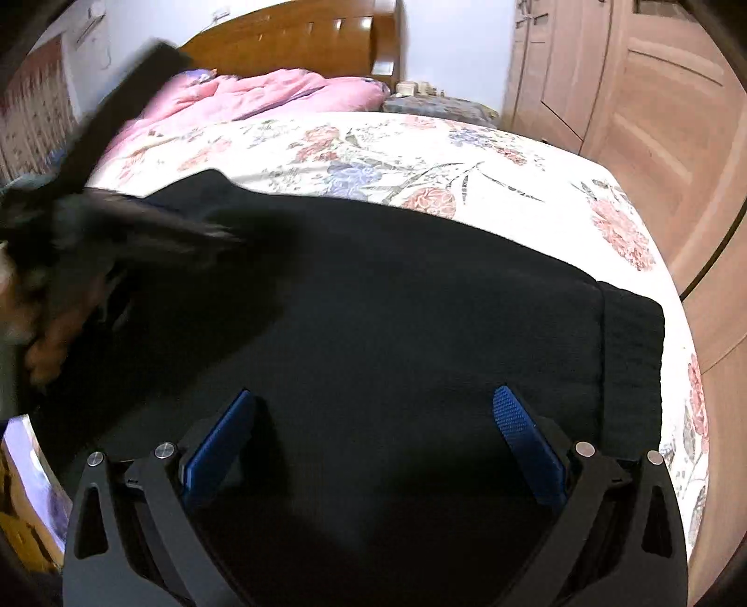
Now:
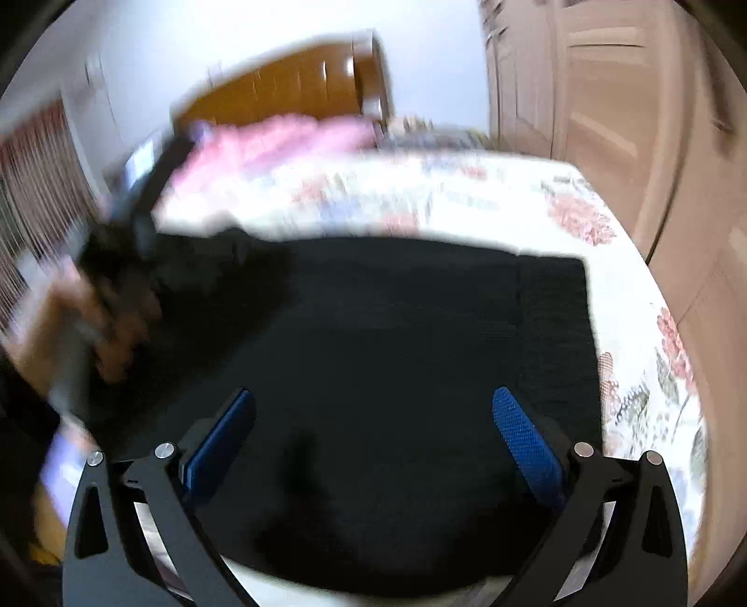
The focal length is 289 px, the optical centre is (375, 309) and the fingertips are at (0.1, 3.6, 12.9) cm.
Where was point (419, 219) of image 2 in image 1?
[456, 200]
